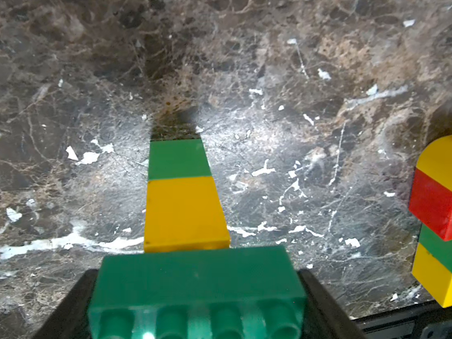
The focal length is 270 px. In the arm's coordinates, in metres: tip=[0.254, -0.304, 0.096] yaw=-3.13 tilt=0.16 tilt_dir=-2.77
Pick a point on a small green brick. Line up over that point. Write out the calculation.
Small green brick: at (177, 159)
Going straight down, the gripper lands at: (195, 285)
Gap right in the picture ≈ 0.000 m
Gap up in the picture ≈ 0.013 m
Picture right, in the arm's axes = (cos(yaw), sin(yaw)) = (cos(-3.13), sin(-3.13)) = (-1.000, -0.012)
Picture up, in the arm's axes = (-sin(yaw), cos(yaw)) = (0.012, -1.000)
Move = gap right * picture right + gap up * picture up = 0.000 * (-1.000, -0.012) + 0.013 * (0.012, -1.000) = (0.000, -0.013) m
Target = tip + move = (0.254, -0.304) + (0.000, -0.013) = (0.254, -0.317) m
Length of the move = sqrt(0.000^2 + (-0.013)^2) = 0.013 m
Lined up before the move (within 0.02 m)? 0.013 < 0.02, so yes
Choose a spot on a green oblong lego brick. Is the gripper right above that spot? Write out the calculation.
Green oblong lego brick: at (197, 304)
Going straight down, the gripper lands at: (195, 285)
Gap right in the picture ≈ -0.001 m
Gap up in the picture ≈ 0.011 m (measured parallel to the ground, though from here the point appears below the landing spot)
Picture right, in the arm's axes = (cos(yaw), sin(yaw)) = (cos(-3.13), sin(-3.13)) = (-1.000, -0.012)
Picture up, in the arm's axes = (-sin(yaw), cos(yaw)) = (0.012, -1.000)
Move = gap right * picture right + gap up * picture up = -0.001 * (-1.000, -0.012) + 0.011 * (0.012, -1.000) = (0.001, -0.011) m
Target = tip + move = (0.254, -0.304) + (0.001, -0.011) = (0.255, -0.315) m
Length of the move = sqrt(0.001^2 + (-0.011)^2) = 0.011 m
Lined up (within 0.02 m)? 0.011 < 0.02, so yes
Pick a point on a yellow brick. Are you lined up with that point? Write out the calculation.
Yellow brick: at (184, 213)
Going straight down, the gripper lands at: (195, 285)
Gap right in the picture ≈ -0.001 m
Gap up in the picture ≈ 0.010 m
Picture right, in the arm's axes = (cos(yaw), sin(yaw)) = (cos(-3.13), sin(-3.13)) = (-1.000, -0.012)
Picture up, in the arm's axes = (-sin(yaw), cos(yaw)) = (0.012, -1.000)
Move = gap right * picture right + gap up * picture up = -0.001 * (-1.000, -0.012) + 0.010 * (0.012, -1.000) = (0.001, -0.010) m
Target = tip + move = (0.254, -0.304) + (0.001, -0.010) = (0.255, -0.314) m
Length of the move = sqrt(0.001^2 + (-0.010)^2) = 0.010 m
Lined up (within 0.02 m)? 0.010 < 0.02, so yes
